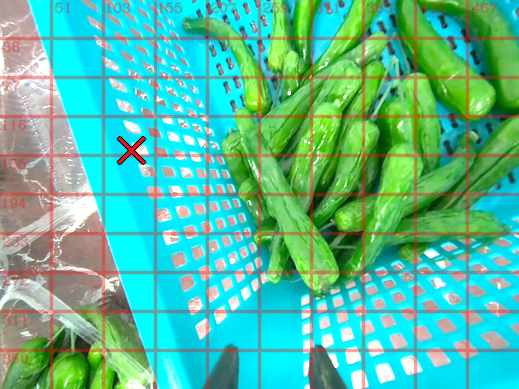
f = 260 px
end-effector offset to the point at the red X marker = left by 67 mm, up by 56 mm and forward by 57 mm
